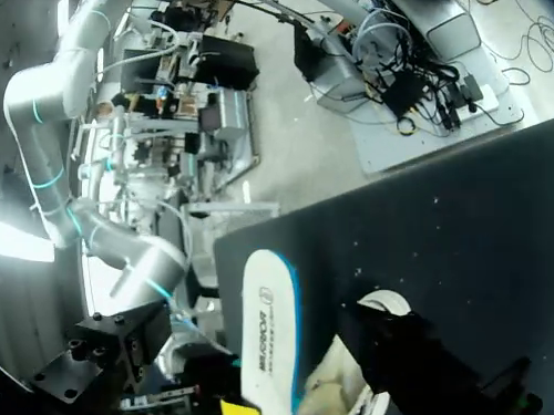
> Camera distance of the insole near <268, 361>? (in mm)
Maybe 144 millimetres.
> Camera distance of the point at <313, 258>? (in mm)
Maybe 373 millimetres.
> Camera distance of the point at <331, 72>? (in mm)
Maybe 832 millimetres.
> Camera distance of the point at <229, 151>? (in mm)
Maybe 2175 millimetres.
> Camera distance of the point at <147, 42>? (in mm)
Maybe 3376 millimetres.
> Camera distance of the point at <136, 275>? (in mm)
Maybe 318 millimetres.
